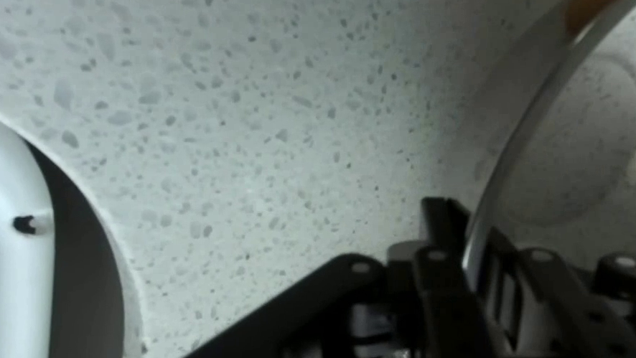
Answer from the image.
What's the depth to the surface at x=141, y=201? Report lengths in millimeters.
145
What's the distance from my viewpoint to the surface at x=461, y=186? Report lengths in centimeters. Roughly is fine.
15
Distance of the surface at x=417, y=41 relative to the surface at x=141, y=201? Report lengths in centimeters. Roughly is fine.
11
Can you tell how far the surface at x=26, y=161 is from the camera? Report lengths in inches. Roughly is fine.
6
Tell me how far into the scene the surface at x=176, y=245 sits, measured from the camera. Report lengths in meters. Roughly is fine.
0.16
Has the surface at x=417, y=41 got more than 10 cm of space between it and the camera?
yes
